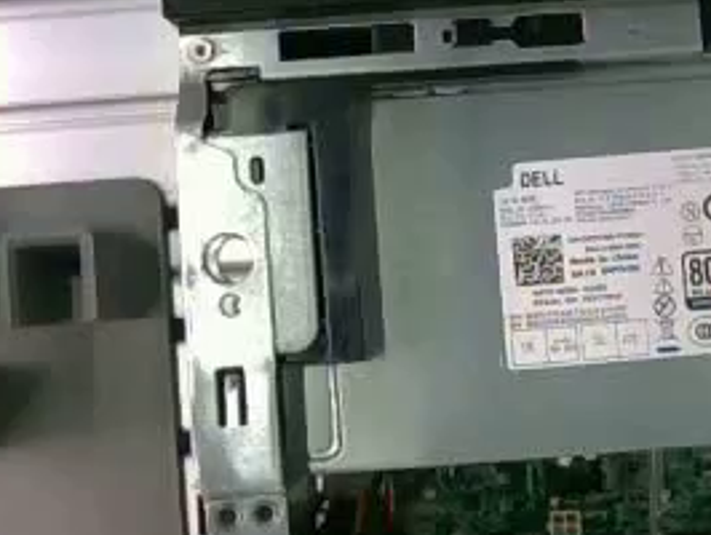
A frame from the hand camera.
**Question:** How much further away from here is the surface at (169,169) than the surface at (220,201)?
**Answer:** 0.178 metres

**Question:** farther from camera: the surface at (76,381) or the surface at (284,143)?
**Answer:** the surface at (76,381)

**Question:** Please compute the straight-line distance between the surface at (613,389) and the surface at (169,169).
**Answer:** 0.220 metres

**Question:** Along the viewing direction, how far away is the surface at (613,389)?
**Answer:** 0.215 metres

**Question:** I'd like to know the distance between the surface at (284,143) and the surface at (76,381).
**Answer:** 0.202 metres

**Question:** What's the distance to the surface at (239,362) from the camera position?
**Answer:** 0.211 metres

**Question:** Find the real distance, not the image one, between the surface at (709,94) and the surface at (220,201).
**Answer:** 0.102 metres

